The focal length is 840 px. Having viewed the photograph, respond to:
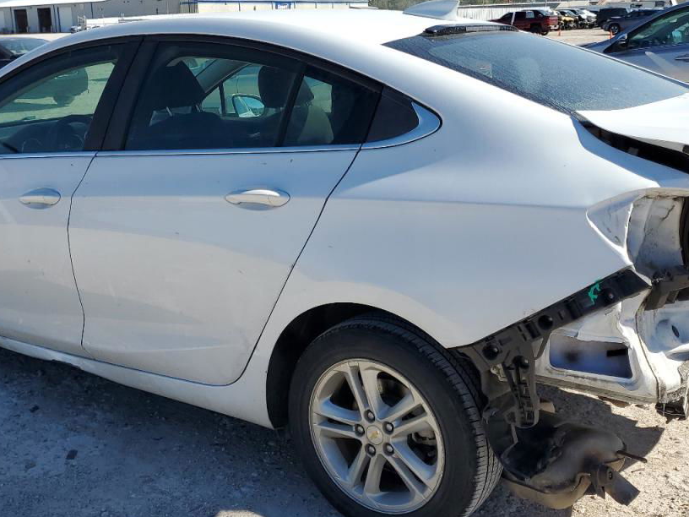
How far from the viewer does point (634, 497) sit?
2.77 m

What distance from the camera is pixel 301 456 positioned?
3.05 m

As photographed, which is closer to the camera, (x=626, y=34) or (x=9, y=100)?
(x=9, y=100)

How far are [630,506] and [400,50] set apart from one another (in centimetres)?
184

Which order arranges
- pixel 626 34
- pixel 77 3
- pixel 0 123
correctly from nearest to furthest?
pixel 0 123
pixel 626 34
pixel 77 3

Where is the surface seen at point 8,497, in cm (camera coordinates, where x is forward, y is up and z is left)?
(319, -91, 128)

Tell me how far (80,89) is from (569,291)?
233 centimetres

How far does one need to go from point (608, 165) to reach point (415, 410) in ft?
3.25

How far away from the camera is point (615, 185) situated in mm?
2373

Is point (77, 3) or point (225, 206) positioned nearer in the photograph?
point (225, 206)

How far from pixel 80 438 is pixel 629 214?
8.17 ft

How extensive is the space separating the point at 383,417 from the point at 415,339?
334 mm

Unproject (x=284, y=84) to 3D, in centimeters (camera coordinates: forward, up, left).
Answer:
(304, 63, 22)

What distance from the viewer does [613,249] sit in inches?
91.0

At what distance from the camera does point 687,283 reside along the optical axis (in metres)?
2.53

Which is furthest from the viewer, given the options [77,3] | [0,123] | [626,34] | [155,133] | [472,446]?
[77,3]

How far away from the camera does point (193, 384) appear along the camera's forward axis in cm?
323

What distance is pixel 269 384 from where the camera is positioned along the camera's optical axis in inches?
119

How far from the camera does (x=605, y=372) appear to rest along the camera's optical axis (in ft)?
8.00

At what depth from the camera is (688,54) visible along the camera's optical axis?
980 centimetres

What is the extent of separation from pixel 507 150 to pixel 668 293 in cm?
64

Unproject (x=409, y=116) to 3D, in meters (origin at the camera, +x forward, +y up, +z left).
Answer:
(2.74, 0.46, -0.21)

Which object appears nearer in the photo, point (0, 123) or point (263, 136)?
point (263, 136)
